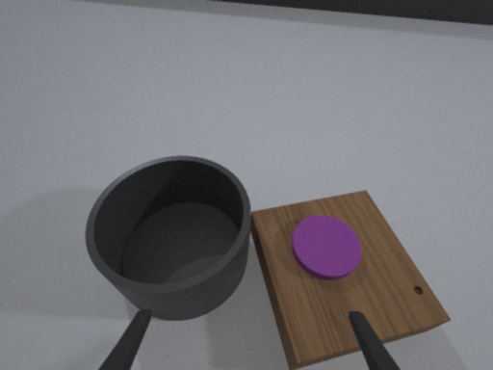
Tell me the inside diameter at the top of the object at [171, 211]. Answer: 9.1 centimetres
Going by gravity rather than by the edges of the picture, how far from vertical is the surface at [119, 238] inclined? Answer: 1 deg
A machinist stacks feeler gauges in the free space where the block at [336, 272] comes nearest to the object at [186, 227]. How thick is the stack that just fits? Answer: 0.5 centimetres
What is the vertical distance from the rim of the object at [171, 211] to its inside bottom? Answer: 5.1 centimetres
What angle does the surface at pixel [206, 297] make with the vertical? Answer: 1 deg
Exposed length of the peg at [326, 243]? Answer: 0.7 centimetres
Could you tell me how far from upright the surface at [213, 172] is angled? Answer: 1 deg
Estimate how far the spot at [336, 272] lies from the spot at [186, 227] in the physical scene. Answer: 11.9 centimetres
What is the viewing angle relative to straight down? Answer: 40 deg
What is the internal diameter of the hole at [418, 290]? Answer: 0.5 centimetres
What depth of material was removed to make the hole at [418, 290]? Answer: 0.4 centimetres
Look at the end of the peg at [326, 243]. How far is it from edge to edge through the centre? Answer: 4.5 centimetres
